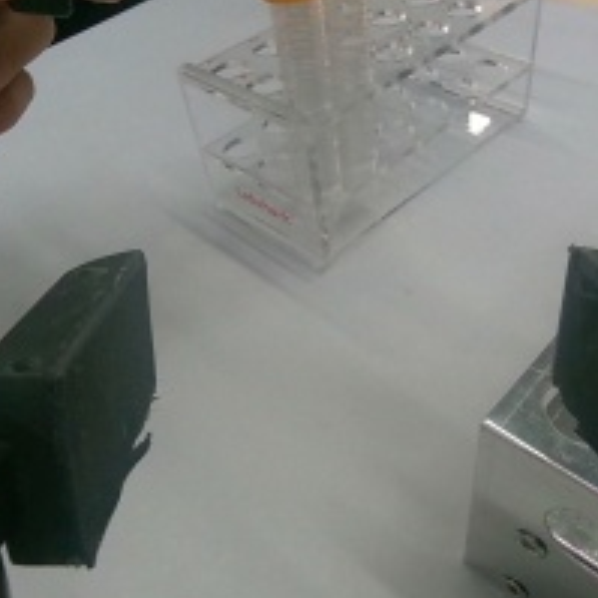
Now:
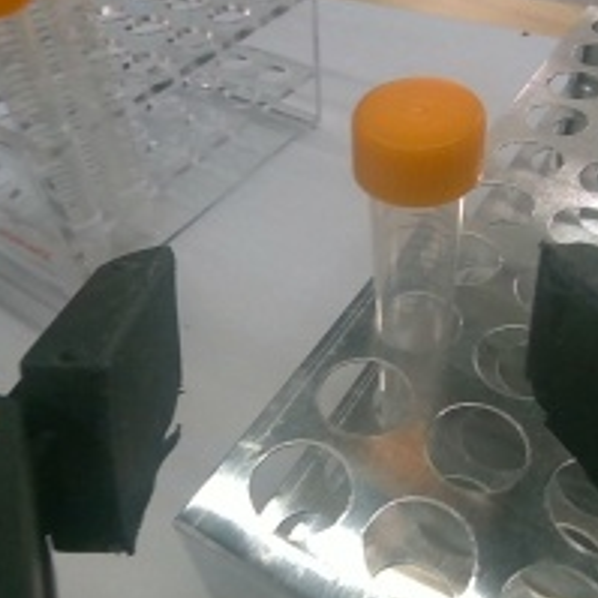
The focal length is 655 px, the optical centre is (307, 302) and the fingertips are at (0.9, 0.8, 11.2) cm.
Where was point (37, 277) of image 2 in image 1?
[270, 239]
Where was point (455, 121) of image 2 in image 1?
out of view
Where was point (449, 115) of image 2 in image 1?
out of view
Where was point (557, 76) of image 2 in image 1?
out of view
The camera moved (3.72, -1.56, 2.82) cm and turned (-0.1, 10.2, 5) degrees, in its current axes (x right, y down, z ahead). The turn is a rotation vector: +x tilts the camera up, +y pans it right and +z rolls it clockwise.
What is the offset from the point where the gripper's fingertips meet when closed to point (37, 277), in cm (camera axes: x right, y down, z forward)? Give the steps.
Match in image 1: (270, 239)
Lens distortion: small
Corrected for the turn = (270, 239) rotated by (0.1, -10.2, -5) degrees = (145, 245)
Shift in x = 145 − 37 = 108 px
Pixels from centre = 145 − 307 = -162 px
Depth = (focal length × move right − pixels from centre × move ahead) / shift = (655 × 3.72 − (-162) × 2.82) / 108 = (2436.6 − (-456.84)) / 108 = 2893.44 / 108 = 26.8 cm
Right of the camera = (x − centre x) × depth / focal length = (37 − 307) × 26.8 / 655 = -11.0 cm
Down from the camera = (y − centre y) × depth / focal length = (277 − 302) × 26.8 / 655 = -1.0 cm
From the fingertips = (right, down, depth) − fingertips = (-11.0, -1.0, 26.8) − (0.9, 0.8, 11.2) = (-11.9, -1.8, 15.6) cm
Is that point where the fingertips would close? no
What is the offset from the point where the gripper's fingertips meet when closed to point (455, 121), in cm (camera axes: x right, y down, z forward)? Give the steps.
Match in image 1: out of view, so can't triangulate
Depth ≈ 9.9 cm
Right of the camera = (x − centre x) × depth / focal length = (455 − 307) × 9.9 / 655 = 2.2 cm
Down from the camera = (y − centre y) × depth / focal length = (121 − 302) × 9.9 / 655 = -2.7 cm
From the fingertips = (right, down, depth) − fingertips = (2.2, -2.7, 9.9) − (0.9, 0.8, 11.2) = (1.3, -3.5, -1.3) cm
Is that point where the fingertips would close? no
